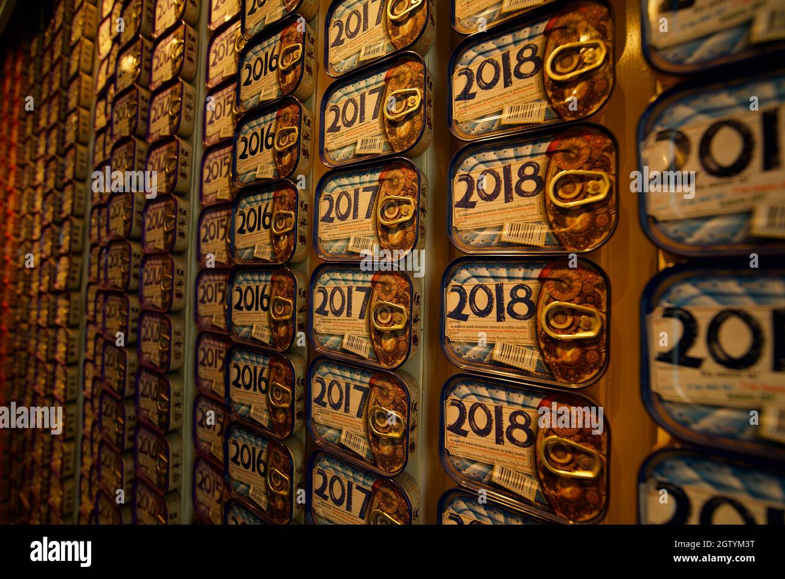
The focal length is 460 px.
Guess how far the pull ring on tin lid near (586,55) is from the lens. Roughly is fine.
24 centimetres
